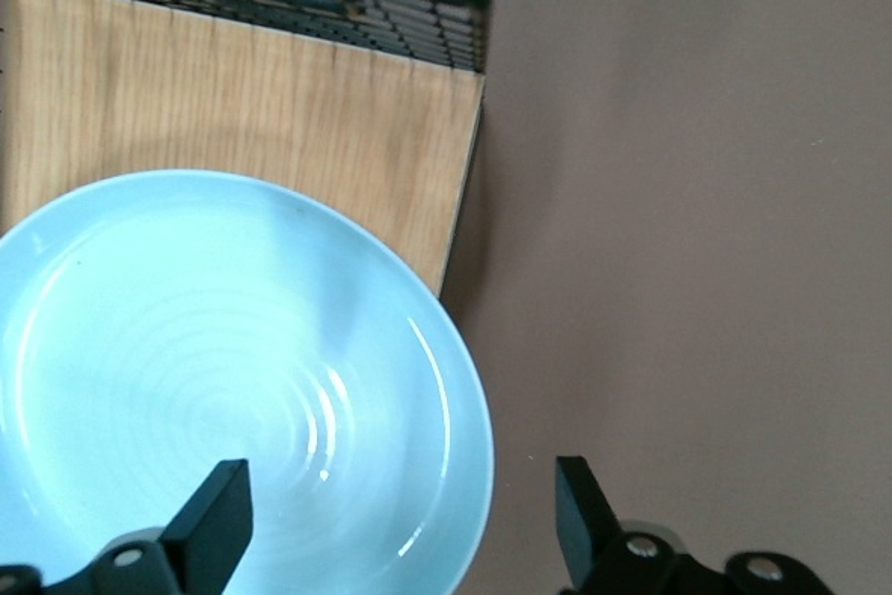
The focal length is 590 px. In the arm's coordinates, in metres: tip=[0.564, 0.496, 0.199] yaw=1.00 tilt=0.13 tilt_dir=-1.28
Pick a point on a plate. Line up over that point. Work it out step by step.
Plate: at (212, 393)
Spot straight below the gripper: (414, 428)
Offset right in the picture ≈ -0.066 m
Offset up in the picture ≈ 0.011 m
Picture right, in the arm's axes = (cos(yaw), sin(yaw)) = (cos(1.00), sin(1.00)) = (0.540, 0.841)
Picture up, in the arm's axes = (-sin(yaw), cos(yaw)) = (-0.841, 0.540)
Move = offset right × picture right + offset up × picture up = -0.066 × (0.540, 0.841) + 0.011 × (-0.841, 0.540) = (-0.045, -0.050) m
Target = tip + move = (0.564, 0.496) + (-0.045, -0.050) = (0.519, 0.446) m
Length of the move = √((-0.045)² + (-0.050)²) = 0.067 m
Lined up before the move (within 0.02 m)? 0.067 ≥ 0.02, so no
